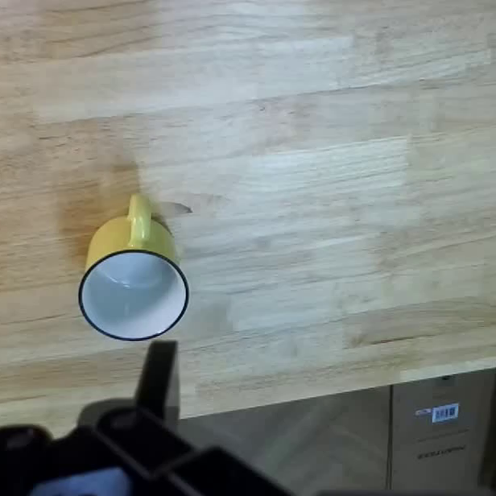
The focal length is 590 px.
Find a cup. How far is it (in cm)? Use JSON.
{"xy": [134, 293], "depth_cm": 58.4}
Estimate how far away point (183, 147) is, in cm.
54.4
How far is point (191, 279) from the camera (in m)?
0.621
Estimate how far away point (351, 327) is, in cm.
69.0
